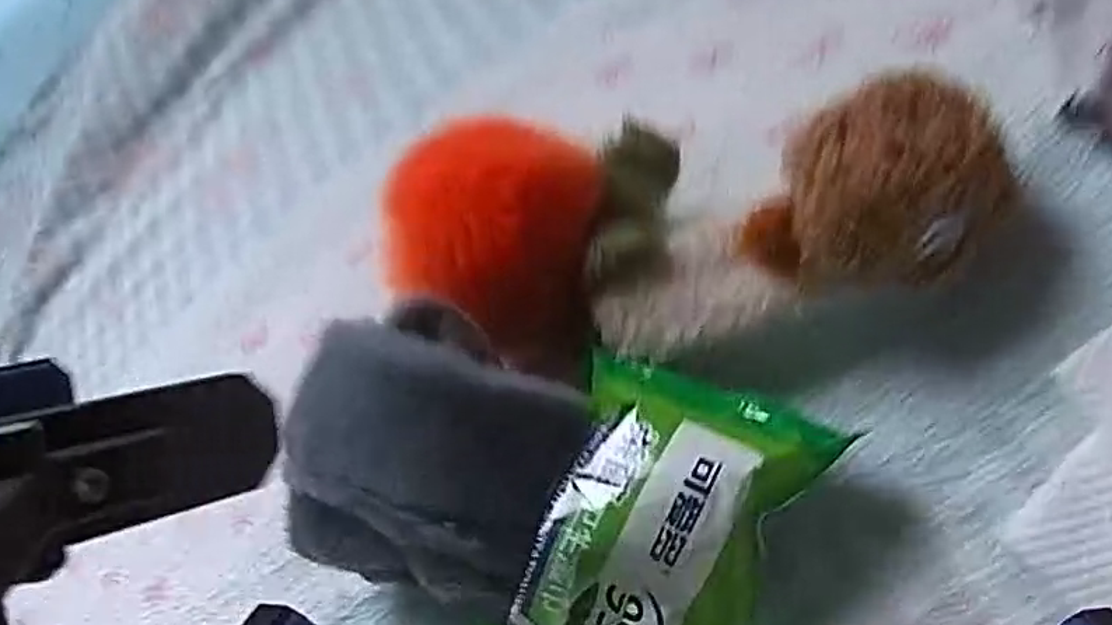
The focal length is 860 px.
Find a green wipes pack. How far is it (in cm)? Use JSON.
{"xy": [633, 614], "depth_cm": 19.9}
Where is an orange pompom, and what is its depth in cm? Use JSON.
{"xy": [493, 202], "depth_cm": 23.0}
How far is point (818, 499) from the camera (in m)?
0.229
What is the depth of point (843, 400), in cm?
23.7
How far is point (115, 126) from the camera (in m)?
0.424
